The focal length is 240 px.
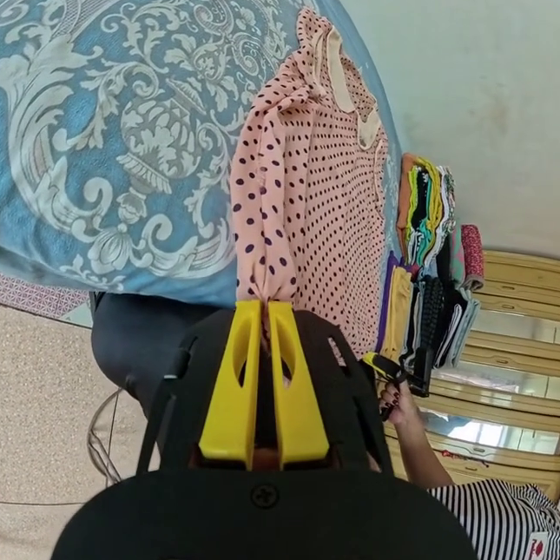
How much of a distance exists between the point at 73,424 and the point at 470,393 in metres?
2.495

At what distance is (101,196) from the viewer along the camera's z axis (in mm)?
145

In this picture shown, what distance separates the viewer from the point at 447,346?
3.742 feet

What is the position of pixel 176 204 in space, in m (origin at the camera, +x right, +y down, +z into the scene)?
(-0.089, -0.068, 0.199)

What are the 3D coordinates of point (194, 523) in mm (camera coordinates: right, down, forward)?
(-18, 52, 33)

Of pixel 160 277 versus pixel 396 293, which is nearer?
pixel 160 277

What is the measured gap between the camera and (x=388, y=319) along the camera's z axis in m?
0.907

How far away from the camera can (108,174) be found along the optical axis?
0.146 m

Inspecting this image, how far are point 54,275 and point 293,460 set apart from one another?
24.7 cm

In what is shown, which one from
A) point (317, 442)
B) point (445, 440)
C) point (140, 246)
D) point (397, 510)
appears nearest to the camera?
point (397, 510)

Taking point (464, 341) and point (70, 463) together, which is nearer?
point (70, 463)

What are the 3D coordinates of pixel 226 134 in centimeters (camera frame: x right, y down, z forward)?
(-5.7, -16.6, 24.7)

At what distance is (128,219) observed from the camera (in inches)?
6.51

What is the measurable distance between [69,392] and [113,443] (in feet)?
0.956

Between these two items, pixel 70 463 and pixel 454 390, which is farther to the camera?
pixel 454 390

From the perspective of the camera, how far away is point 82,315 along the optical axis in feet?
2.027

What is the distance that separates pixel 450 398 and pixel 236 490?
7.438ft

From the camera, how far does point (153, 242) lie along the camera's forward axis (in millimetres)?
185

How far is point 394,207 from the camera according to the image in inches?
40.65

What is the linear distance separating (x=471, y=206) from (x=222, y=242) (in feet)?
6.421

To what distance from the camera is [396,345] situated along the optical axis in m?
0.916

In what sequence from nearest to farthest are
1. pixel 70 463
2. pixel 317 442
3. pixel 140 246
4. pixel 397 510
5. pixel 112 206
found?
pixel 397 510 → pixel 317 442 → pixel 112 206 → pixel 140 246 → pixel 70 463

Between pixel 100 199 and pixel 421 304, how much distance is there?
5.090ft
